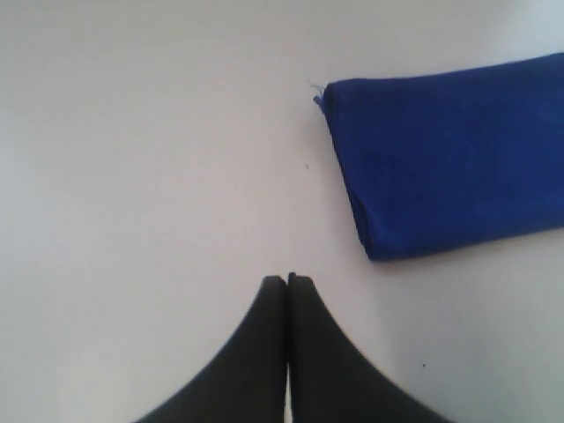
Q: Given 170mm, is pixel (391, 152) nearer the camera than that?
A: No.
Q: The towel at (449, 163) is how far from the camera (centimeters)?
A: Roughly 38.5cm.
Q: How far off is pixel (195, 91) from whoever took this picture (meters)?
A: Roughly 0.444m.
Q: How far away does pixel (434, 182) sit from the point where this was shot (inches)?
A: Roughly 14.8in.
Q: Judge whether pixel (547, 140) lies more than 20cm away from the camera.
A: Yes.
